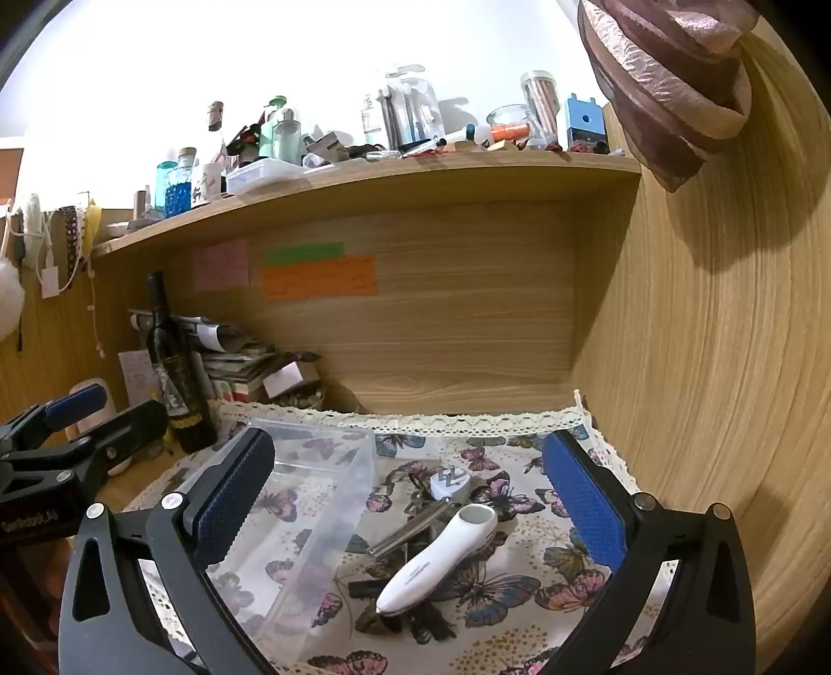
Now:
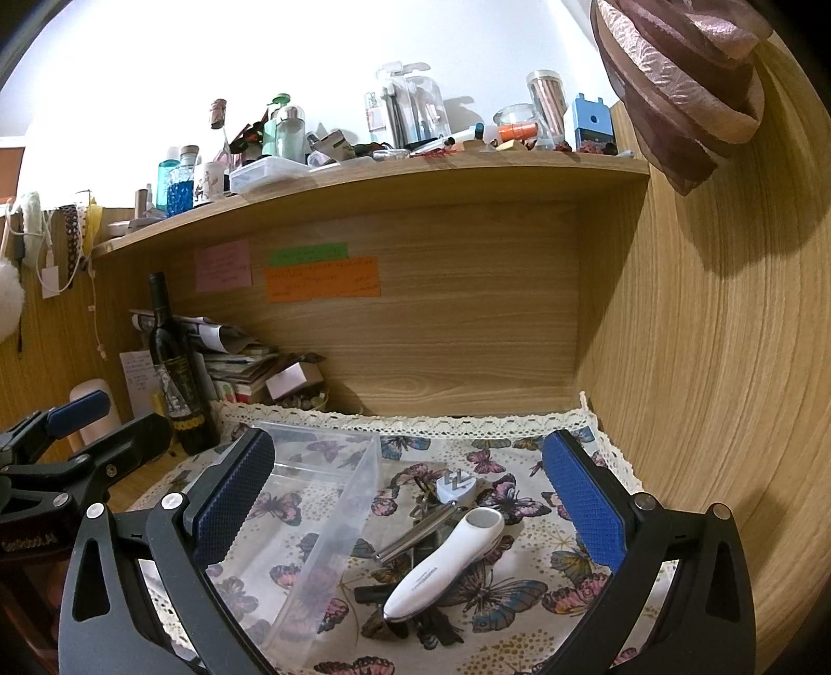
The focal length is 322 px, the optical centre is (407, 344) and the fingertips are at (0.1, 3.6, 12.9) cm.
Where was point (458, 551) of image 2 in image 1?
[451, 547]
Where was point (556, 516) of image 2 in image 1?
[550, 513]
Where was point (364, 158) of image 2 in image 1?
[358, 159]
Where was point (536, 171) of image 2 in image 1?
[528, 170]
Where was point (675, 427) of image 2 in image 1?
[669, 423]
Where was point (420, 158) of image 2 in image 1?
[413, 159]
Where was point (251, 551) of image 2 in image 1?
[247, 547]
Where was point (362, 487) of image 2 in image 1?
[358, 483]
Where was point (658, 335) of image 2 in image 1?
[651, 331]
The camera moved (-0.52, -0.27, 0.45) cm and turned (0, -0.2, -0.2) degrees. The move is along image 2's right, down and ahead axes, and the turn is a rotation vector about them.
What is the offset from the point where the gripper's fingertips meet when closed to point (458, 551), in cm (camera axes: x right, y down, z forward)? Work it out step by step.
In image 1: (451, 547)
Lens distortion: too large to triangulate
Estimated depth: about 21.8 cm
Right of the camera: about 4.2 cm
Down from the camera: about 16.7 cm
From the fingertips = (right, down, depth) - fingertips = (4.2, 16.7, 21.8) - (0.1, 3.6, 12.9) = (4.1, 13.1, 8.9) cm
Between the fingers? no
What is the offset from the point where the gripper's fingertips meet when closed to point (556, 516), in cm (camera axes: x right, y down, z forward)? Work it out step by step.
In image 1: (550, 513)
Lens distortion: too large to triangulate
Estimated depth: about 27.1 cm
Right of the camera: about 15.4 cm
Down from the camera: about 17.8 cm
From the fingertips = (right, down, depth) - fingertips = (15.4, 17.8, 27.1) - (0.1, 3.6, 12.9) = (15.3, 14.2, 14.2) cm
Between the fingers? no
